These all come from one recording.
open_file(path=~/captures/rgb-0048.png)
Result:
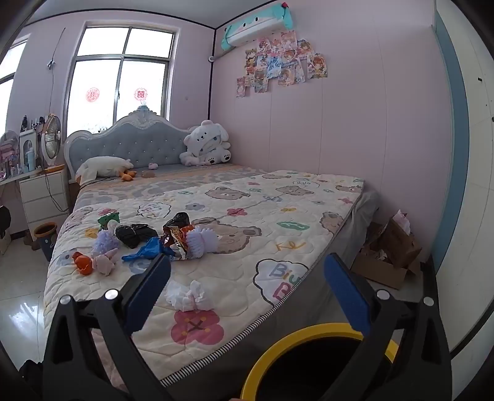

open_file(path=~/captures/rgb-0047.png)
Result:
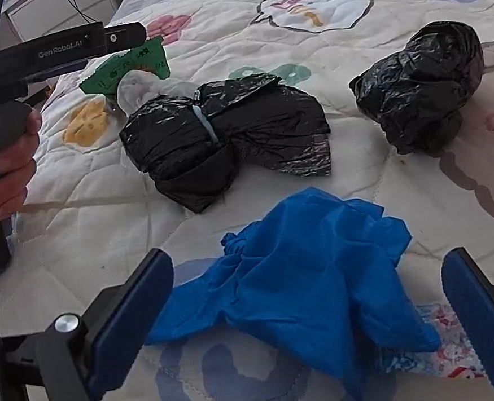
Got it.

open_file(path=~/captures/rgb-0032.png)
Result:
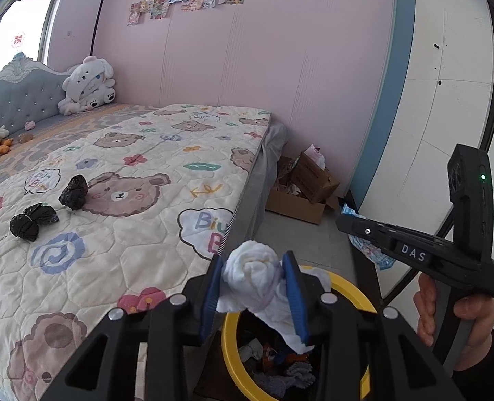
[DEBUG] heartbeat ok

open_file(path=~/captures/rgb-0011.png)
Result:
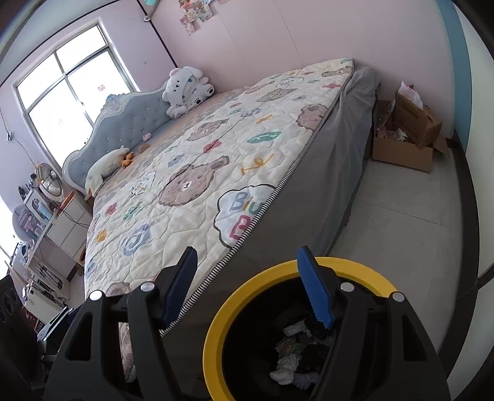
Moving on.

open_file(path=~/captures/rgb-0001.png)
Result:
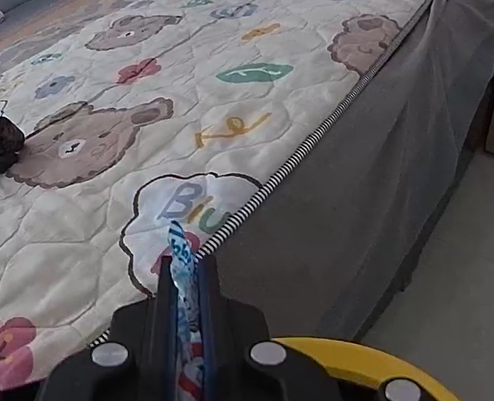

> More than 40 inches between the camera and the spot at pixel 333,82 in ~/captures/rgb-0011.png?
Nope
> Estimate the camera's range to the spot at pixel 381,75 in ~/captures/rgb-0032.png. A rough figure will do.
45 inches, roughly.
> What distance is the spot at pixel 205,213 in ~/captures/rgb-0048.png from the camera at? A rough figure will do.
Somewhere near 27 inches.
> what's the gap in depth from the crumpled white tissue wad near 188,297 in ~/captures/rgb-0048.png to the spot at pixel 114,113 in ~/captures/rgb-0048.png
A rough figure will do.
It's 59 inches deeper.
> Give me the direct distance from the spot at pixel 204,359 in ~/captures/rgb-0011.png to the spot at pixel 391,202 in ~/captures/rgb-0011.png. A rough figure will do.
About 41 inches, straight-line.
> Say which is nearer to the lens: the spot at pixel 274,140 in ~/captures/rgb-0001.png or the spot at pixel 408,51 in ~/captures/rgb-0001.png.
The spot at pixel 274,140 in ~/captures/rgb-0001.png is nearer the lens.
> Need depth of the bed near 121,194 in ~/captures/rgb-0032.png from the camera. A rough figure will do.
Depth: 17 inches.
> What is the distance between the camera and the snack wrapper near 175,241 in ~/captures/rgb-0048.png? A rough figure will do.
I'd say 15 inches.
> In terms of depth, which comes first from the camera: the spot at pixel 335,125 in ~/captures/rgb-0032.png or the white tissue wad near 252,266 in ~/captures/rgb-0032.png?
It's the white tissue wad near 252,266 in ~/captures/rgb-0032.png.
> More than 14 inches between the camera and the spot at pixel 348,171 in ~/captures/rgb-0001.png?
Yep
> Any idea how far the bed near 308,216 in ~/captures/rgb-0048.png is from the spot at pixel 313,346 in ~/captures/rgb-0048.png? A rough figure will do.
My estimate is 20 inches.
